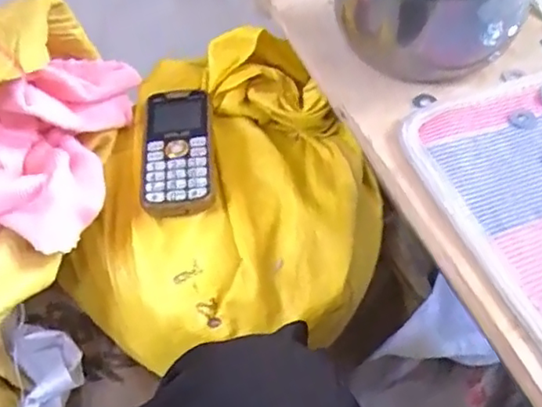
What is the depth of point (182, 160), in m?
0.492
